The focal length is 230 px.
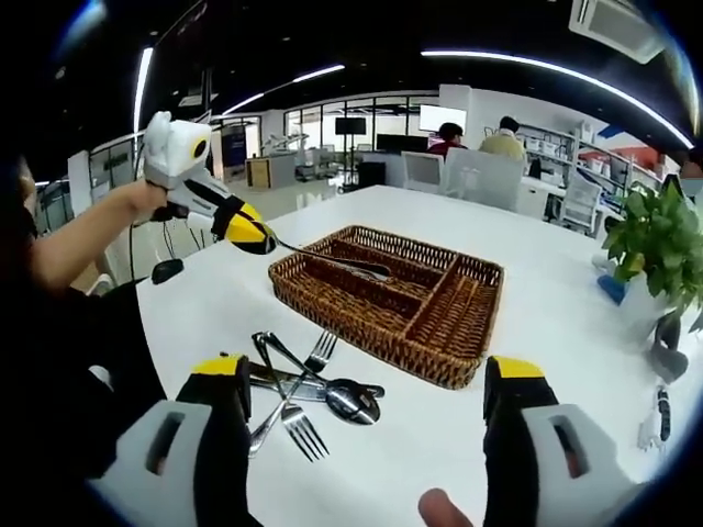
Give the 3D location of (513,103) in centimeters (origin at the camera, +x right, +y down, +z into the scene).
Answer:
(282.0, -287.8, 298.8)

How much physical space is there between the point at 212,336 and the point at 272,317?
0.107m

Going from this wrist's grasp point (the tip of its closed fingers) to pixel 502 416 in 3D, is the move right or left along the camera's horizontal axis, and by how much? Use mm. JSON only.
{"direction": "right", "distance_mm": 39}

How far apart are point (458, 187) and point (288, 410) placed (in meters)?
1.238

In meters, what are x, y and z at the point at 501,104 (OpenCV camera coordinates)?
(2.607, -2.875, 3.136)

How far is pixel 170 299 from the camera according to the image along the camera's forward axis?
348mm

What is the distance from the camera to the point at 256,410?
7.75 inches

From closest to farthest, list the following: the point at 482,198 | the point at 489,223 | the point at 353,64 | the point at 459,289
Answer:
the point at 459,289, the point at 489,223, the point at 482,198, the point at 353,64

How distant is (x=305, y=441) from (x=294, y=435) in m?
0.014

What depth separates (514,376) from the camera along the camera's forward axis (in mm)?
74

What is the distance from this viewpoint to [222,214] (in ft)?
0.731

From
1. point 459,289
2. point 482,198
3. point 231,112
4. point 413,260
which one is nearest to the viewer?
point 459,289

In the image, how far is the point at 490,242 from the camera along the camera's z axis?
597 mm

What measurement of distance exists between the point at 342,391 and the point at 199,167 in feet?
1.008

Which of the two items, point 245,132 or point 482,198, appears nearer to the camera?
point 482,198

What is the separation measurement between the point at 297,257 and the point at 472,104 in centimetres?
482.0

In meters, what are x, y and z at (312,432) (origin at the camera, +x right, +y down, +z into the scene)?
(-0.053, 0.182, 0.183)

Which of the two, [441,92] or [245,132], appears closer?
[441,92]

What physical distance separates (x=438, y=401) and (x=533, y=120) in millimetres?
4885

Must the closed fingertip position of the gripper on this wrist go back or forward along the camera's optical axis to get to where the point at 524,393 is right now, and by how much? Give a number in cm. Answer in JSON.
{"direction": "back", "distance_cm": 6.7}

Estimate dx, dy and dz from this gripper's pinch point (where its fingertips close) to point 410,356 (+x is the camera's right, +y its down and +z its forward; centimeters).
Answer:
(4.2, 6.1, 12.0)

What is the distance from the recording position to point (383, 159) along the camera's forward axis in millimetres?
4092

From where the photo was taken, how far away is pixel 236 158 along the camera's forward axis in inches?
199.50

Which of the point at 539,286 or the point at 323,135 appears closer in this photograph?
the point at 539,286

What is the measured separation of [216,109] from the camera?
13.966 feet

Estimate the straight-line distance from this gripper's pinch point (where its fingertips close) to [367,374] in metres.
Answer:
0.159

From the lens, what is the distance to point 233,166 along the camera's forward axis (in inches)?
199.93
